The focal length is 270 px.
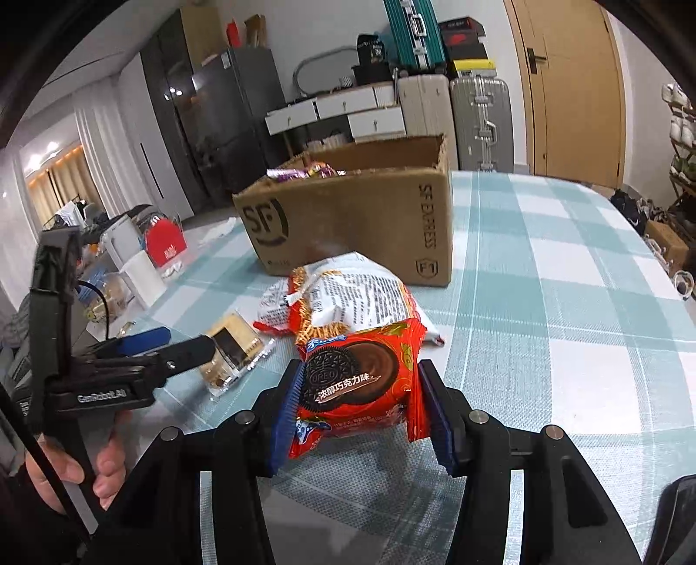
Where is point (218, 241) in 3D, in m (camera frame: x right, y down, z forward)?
(-0.303, -0.124, 0.503)

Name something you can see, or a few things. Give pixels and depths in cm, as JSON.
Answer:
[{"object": "red Oreo pack", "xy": [355, 376], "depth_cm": 10.7}, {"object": "red noodle-snack bag", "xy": [357, 300], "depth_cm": 14.9}]

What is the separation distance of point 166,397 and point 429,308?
10.91 inches

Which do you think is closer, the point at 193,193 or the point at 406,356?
the point at 406,356

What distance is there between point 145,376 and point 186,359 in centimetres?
3.4

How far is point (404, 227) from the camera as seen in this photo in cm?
21.2

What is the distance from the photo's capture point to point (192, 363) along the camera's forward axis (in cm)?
15.2

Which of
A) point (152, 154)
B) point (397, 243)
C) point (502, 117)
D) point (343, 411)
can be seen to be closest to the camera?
point (343, 411)

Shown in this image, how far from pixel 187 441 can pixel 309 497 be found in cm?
10.5

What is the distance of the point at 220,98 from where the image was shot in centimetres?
160.1

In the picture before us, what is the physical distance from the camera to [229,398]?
0.648ft

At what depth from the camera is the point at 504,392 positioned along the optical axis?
15.3cm

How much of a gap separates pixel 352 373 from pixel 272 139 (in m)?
2.431

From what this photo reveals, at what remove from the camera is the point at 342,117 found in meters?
1.642

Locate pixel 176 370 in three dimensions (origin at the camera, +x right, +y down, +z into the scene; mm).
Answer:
(-121, 47, 141)

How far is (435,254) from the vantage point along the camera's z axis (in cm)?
22.0

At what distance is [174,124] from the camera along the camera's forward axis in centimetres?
188.9

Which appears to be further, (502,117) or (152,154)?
(152,154)
